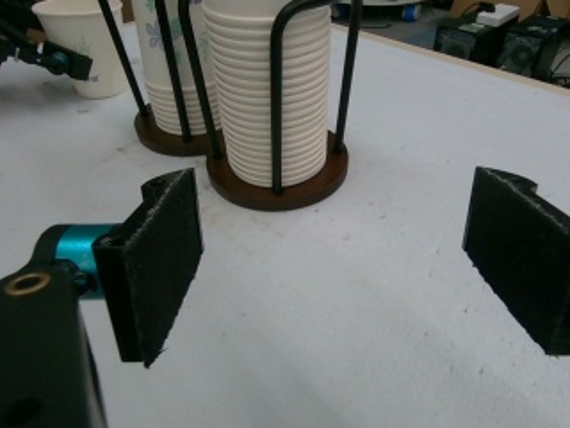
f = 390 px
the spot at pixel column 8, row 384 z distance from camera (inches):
1.9
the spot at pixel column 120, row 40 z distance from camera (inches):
12.1
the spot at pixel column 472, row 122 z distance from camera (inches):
13.6
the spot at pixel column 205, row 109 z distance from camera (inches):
10.5
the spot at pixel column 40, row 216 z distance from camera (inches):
10.6
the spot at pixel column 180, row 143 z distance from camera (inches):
12.4
